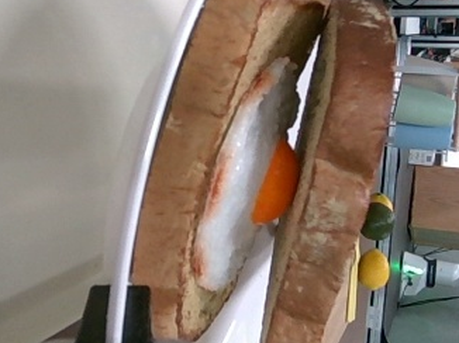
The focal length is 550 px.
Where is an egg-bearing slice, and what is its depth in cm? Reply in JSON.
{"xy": [266, 111], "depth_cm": 18.9}
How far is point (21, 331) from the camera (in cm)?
22.8
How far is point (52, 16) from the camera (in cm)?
23.1
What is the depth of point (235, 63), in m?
0.162
